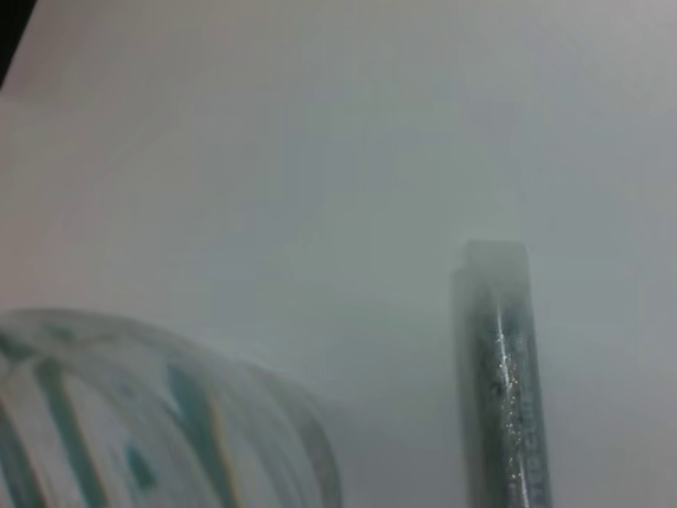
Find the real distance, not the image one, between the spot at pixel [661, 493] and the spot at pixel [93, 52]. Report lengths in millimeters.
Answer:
176 millimeters
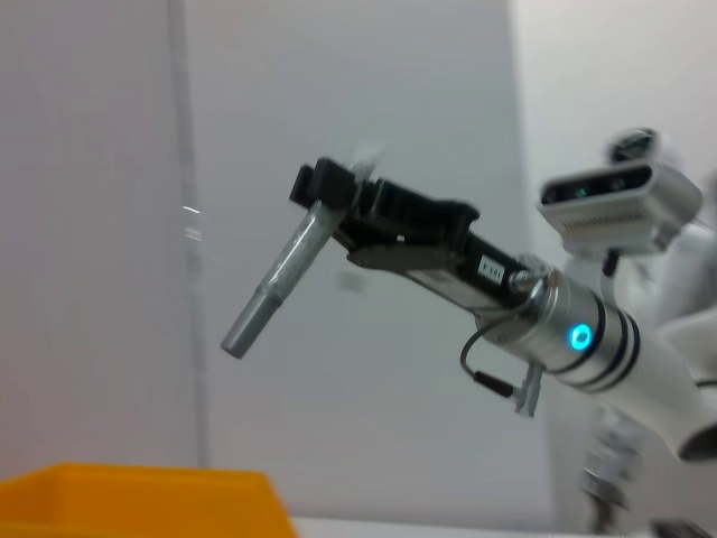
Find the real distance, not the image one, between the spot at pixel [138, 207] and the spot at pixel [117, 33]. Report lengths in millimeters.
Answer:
183 millimeters
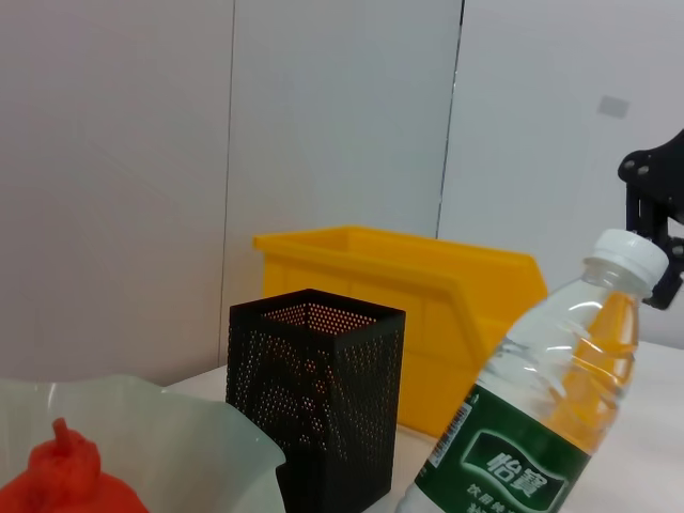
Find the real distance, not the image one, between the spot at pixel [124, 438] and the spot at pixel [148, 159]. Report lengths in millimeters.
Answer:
210 millimeters
